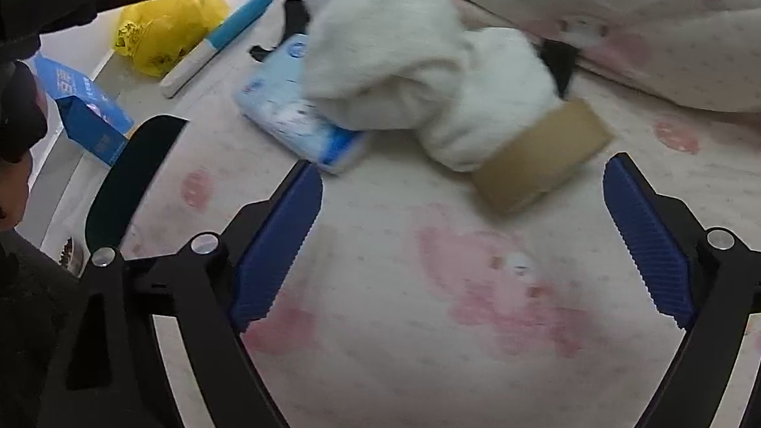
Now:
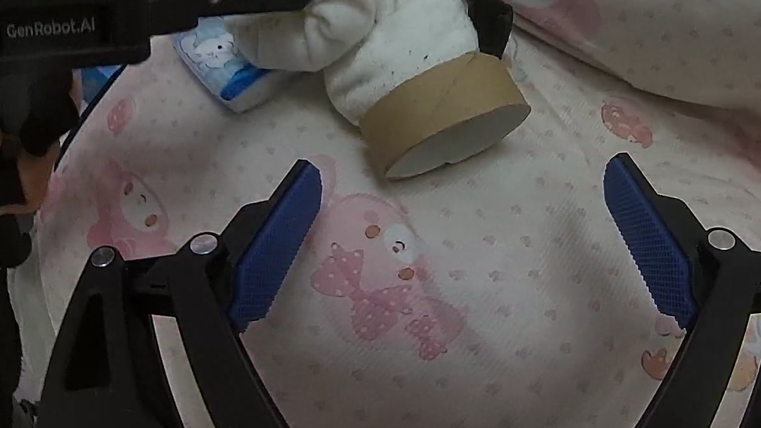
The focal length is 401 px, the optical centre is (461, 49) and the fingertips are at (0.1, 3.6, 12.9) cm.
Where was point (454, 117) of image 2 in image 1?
[567, 157]
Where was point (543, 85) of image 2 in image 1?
[604, 112]
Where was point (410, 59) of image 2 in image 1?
[507, 108]
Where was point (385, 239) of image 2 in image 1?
[508, 267]
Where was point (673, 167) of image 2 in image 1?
[719, 167]
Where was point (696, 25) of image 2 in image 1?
[730, 51]
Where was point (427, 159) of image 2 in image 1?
[537, 192]
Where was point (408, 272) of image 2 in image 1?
[534, 290]
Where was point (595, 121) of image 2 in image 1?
[651, 138]
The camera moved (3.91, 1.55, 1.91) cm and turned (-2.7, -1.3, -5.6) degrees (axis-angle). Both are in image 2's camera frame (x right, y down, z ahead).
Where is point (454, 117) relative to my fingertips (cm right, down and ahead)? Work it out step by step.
Match in image 1: (567, 157)
Lens distortion: small
Corrected for the turn = (567, 157) rotated by (2.7, 1.3, 5.6) degrees = (565, 148)
Disparity in x = 565 − 454 = 111 px
Pixels from centre = 565 − 461 = 104 px
Depth = (focal length × move right − pixels from centre × move ahead) / disparity = (401 × 3.91 − 104 × 1.91) / 111 = (1567.91 − 198.64) / 111 = 1369.27 / 111 = 12.3 cm
Right of the camera = (x − centre x) × depth / focal length = (454 − 461) × 12.3 / 401 = -0.2 cm
Down from the camera = (y − centre y) × depth / focal length = (117 − 49) × 12.3 / 401 = 2.1 cm
From the fingertips = (right, down, depth) − fingertips = (-0.2, 2.1, 12.3) − (0.1, 3.6, 12.9) = (-0.3, -1.5, -0.6) cm
Would the fingertips close on that exact spot? maybe
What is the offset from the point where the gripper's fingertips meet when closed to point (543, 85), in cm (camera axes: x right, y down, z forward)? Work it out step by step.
Match in image 1: (604, 112)
Lens distortion: too large to triangulate
Estimated depth ≈ 17.9 cm
Right of the camera ≈ 3.8 cm
Down from the camera ≈ 1.7 cm
From the fingertips = (right, down, depth) − fingertips = (3.8, 1.7, 17.9) − (0.1, 3.6, 12.9) = (3.7, -1.9, 5.0) cm
Would the fingertips close on that exact spot? no
